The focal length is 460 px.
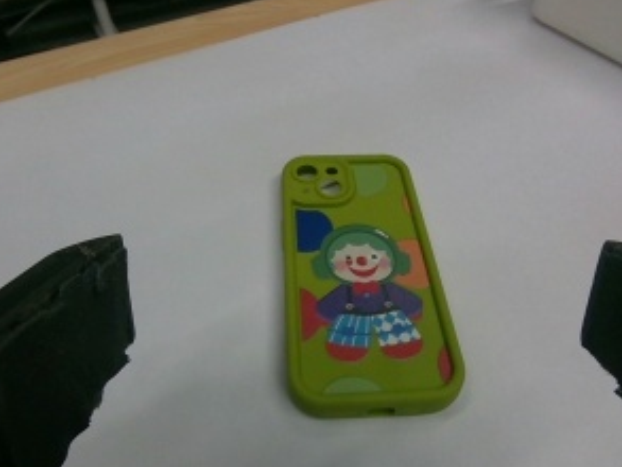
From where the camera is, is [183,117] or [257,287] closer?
[257,287]

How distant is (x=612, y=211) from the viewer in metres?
0.27

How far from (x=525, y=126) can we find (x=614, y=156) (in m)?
0.06

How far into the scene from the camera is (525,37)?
0.40 meters

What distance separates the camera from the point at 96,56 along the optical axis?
15.51 inches

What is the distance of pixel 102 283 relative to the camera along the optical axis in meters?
0.07

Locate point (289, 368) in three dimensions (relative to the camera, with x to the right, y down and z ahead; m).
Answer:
(-0.009, 0.056, 0.192)

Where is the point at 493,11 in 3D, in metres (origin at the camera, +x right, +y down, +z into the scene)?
(0.171, -0.208, 0.429)

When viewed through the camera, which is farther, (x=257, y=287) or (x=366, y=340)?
(x=257, y=287)

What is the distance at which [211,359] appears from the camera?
0.20m

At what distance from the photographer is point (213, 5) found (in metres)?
1.78

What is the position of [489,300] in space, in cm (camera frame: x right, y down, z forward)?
(8.9, 3.3, 22.8)

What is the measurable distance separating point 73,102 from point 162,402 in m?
0.23

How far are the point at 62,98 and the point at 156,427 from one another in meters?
0.25

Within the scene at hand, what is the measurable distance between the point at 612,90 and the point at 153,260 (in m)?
0.35

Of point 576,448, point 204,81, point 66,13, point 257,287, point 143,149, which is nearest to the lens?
point 576,448

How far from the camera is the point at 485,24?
1.355ft

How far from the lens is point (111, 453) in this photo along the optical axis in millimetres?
179

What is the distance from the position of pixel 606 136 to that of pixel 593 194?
0.06 meters

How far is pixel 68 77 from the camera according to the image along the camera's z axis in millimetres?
372

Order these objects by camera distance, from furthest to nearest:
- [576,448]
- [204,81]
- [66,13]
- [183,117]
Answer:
[66,13], [204,81], [183,117], [576,448]

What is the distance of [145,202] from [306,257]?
0.340 feet

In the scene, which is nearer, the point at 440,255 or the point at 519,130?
the point at 440,255
